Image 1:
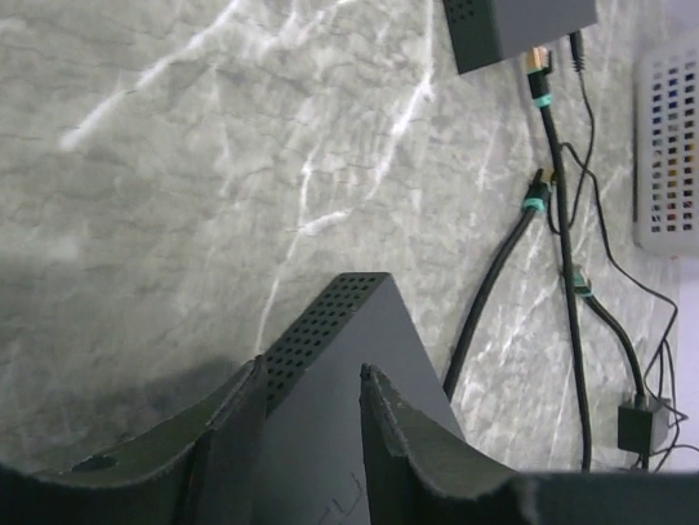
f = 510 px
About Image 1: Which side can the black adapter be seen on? right
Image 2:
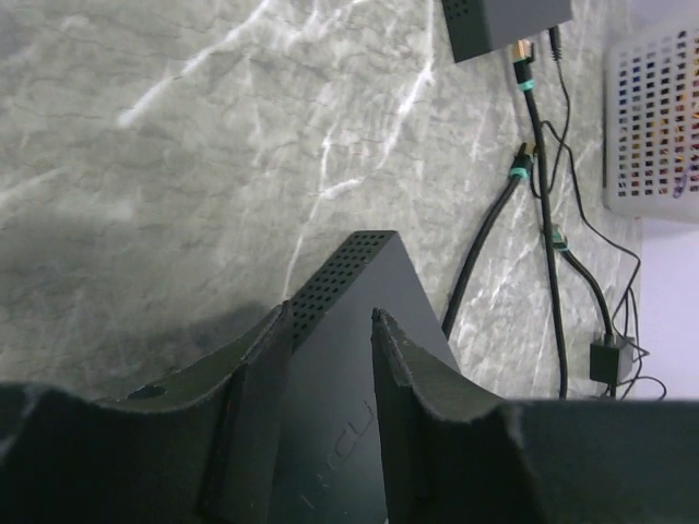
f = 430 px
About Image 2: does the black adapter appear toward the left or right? right
